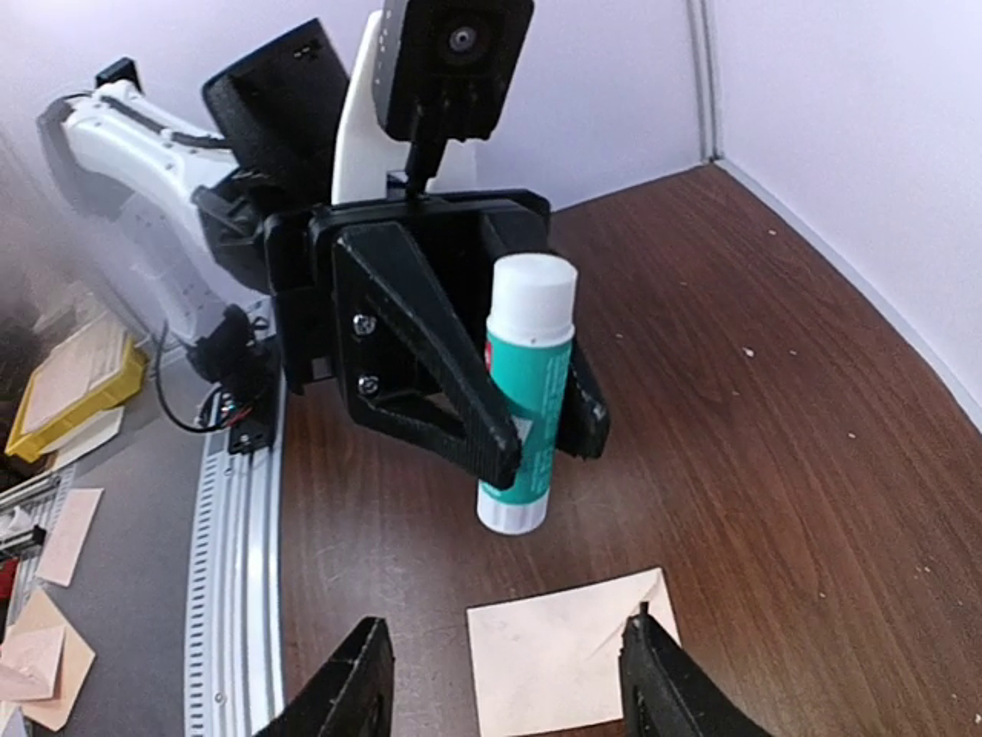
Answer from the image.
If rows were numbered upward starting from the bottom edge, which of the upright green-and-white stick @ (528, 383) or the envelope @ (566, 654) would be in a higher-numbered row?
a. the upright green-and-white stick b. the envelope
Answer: a
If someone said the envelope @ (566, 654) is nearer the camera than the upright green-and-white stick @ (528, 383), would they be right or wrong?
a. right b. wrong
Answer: b
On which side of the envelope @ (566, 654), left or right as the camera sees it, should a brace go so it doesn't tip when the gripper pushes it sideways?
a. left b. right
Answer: b
